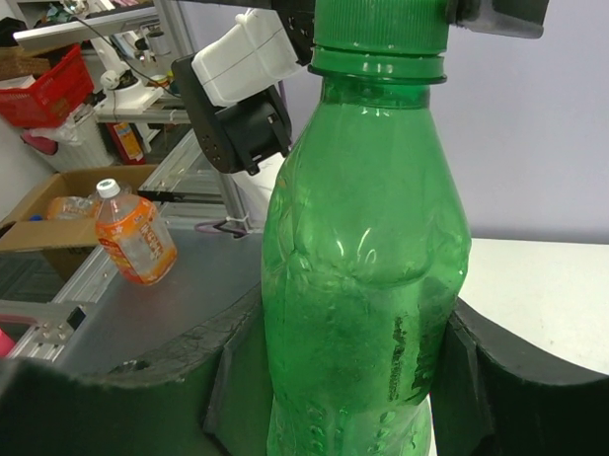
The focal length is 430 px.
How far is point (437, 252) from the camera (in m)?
0.101
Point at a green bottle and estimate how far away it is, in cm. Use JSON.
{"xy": [368, 241], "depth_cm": 9.5}
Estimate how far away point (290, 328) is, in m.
0.107
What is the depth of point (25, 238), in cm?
115.3
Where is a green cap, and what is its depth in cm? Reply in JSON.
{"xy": [380, 37], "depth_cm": 8.7}
